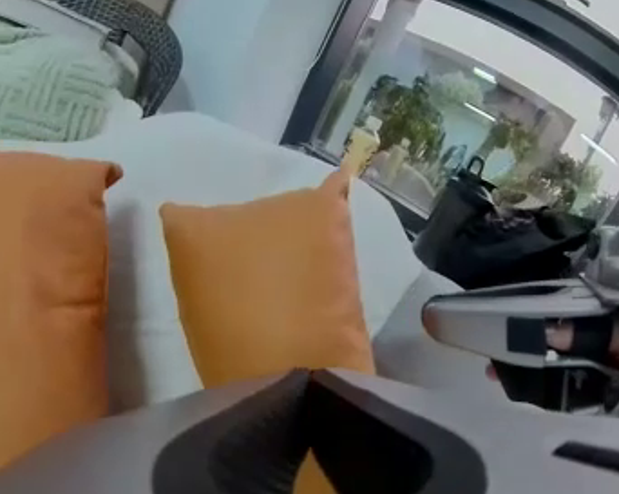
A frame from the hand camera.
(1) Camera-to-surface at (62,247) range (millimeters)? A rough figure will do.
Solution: 142 mm.
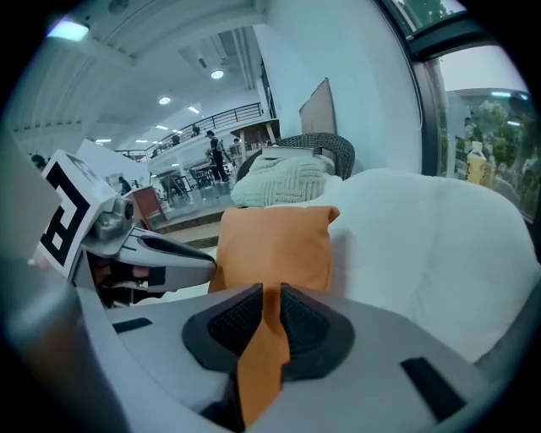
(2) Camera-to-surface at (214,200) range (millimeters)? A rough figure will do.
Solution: 1725 mm.
